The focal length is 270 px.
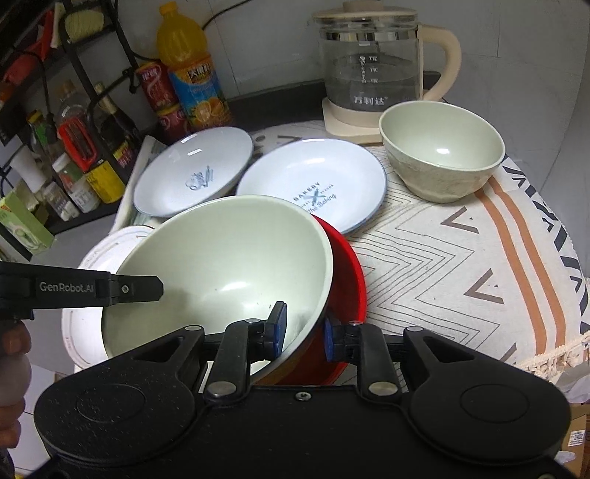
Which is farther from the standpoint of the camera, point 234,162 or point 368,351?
point 234,162

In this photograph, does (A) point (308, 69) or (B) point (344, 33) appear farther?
(A) point (308, 69)

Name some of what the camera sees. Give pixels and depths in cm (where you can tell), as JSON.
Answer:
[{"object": "glass kettle", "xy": [372, 62]}, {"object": "red bowl", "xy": [346, 272]}, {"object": "large pale green bowl", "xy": [221, 258], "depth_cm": 19.8}, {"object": "patterned cloth", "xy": [479, 258], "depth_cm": 24.1}, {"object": "small green bowl", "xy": [442, 155], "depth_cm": 32.0}]

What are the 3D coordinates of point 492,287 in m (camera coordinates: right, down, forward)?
(0.184, 0.043, 0.221)

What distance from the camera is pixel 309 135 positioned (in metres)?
0.412

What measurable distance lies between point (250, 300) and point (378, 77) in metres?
0.304

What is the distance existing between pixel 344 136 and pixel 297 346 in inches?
12.78

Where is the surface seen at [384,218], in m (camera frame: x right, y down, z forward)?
(0.089, -0.027, 0.292)

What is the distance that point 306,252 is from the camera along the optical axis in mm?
163

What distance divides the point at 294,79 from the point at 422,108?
0.272 metres

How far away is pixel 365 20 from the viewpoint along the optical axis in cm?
24.4

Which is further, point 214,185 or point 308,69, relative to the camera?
point 308,69

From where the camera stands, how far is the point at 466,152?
0.293 m

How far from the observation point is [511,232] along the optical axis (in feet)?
0.806

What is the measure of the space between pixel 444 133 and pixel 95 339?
0.520m

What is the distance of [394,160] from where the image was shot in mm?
272

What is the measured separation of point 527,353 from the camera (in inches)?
7.03

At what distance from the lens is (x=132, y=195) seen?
370 millimetres
